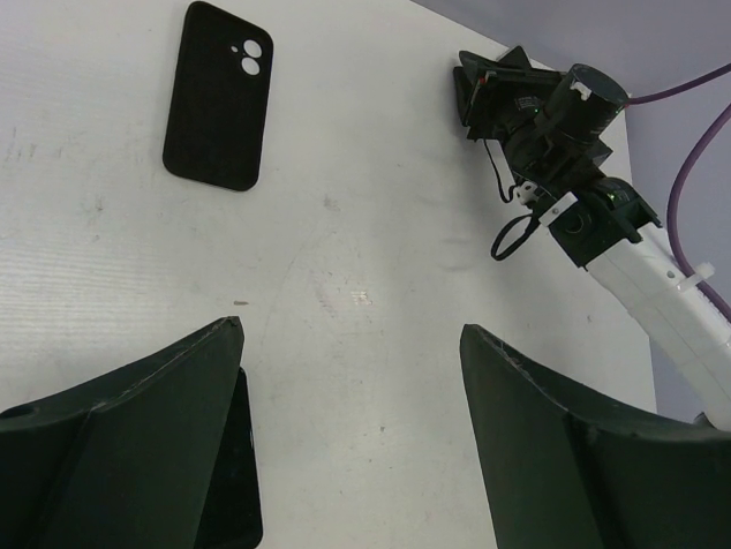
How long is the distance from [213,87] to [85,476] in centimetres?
37.3

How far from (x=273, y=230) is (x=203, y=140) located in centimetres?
9.2

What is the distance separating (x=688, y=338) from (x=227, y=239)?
1.290 ft

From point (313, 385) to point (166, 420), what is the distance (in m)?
0.315

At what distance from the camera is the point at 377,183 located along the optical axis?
47.1 centimetres

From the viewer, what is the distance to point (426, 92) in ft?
1.732

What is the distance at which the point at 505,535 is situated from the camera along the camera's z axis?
0.101 metres

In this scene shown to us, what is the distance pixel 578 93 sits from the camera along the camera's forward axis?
373 millimetres

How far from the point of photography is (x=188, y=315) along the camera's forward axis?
0.350 metres

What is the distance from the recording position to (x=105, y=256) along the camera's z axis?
32.3cm

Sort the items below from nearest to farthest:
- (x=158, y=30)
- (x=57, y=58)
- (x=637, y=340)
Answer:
(x=57, y=58) → (x=158, y=30) → (x=637, y=340)

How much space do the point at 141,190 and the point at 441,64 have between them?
1.259 feet

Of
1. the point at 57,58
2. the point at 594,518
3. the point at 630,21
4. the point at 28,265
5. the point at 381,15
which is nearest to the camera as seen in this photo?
the point at 594,518

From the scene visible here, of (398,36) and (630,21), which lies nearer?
(398,36)

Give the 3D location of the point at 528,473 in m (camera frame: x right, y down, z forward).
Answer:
(0.032, 0.039, 0.087)

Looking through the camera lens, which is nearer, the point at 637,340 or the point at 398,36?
the point at 398,36

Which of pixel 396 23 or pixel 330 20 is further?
pixel 396 23

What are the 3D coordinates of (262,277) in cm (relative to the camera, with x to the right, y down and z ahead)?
(-8.8, 0.3, 38.9)

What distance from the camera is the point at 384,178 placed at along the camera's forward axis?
47.8 centimetres

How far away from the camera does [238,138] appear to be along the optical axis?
385mm

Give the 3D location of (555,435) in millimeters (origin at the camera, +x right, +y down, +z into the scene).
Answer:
(32, 27, 75)

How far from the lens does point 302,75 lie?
0.435 m

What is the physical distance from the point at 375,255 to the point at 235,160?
16.1 cm
